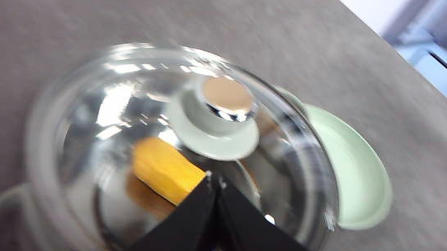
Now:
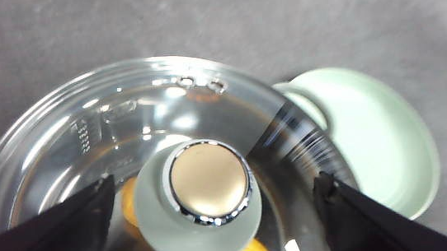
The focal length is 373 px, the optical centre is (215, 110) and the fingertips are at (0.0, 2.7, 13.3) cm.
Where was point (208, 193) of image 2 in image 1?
[225, 102]
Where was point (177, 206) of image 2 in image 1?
[206, 105]
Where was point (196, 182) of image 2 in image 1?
[218, 96]
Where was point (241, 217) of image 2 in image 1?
[239, 135]
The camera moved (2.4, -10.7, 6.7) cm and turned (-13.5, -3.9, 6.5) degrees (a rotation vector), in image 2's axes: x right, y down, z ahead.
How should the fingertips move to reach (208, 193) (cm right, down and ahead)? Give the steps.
Same point in image 1: (225, 102)
Lens distortion: small
Without the rotation = (225, 102) rotated by (13.5, 3.9, -6.5) degrees = (245, 9)
Shift in y = 9 − 193 = -184 px
Pixels from centre = 9 − 110 = -101 px
Depth = (focal length × move down − pixels from centre × move ahead) / shift = (373 × (-10.7) − (-101) × 6.7) / (-184) = (-3991.1 − (-676.7)) / (-184) = -3314.4 / (-184) = 18.0 cm
Right of the camera = (x − centre x) × depth / focal length = (208 − 215) × 18.0 / 373 = -0.3 cm
Down from the camera = (y − centre y) × depth / focal length = (193 − 110) × 18.0 / 373 = 4.0 cm
From the fingertips = (right, down, depth) − fingertips = (-0.3, 4.0, 18.0) − (0.0, 2.7, 13.3) = (-0.3, 1.3, 4.7) cm
Would closing now pinch that exact spot? no
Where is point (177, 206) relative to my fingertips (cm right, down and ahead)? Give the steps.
Same point in image 1: (206, 105)
Lens distortion: small
Without the rotation = (206, 105) rotated by (13.5, 3.9, -6.5) degrees = (226, 15)
Shift in y = 15 − 206 = -191 px
Pixels from centre = 15 − 110 = -95 px
Depth = (focal length × move down − pixels from centre × move ahead) / shift = (373 × (-10.7) − (-95) × 6.7) / (-191) = (-3991.1 − (-636.5)) / (-191) = -3354.6 / (-191) = 17.6 cm
Right of the camera = (x − centre x) × depth / focal length = (177 − 215) × 17.6 / 373 = -1.8 cm
Down from the camera = (y − centre y) × depth / focal length = (206 − 110) × 17.6 / 373 = 4.5 cm
From the fingertips = (right, down, depth) − fingertips = (-1.8, 4.5, 17.6) − (0.0, 2.7, 13.3) = (-1.8, 1.8, 4.3) cm
Would closing now pinch that exact spot? no
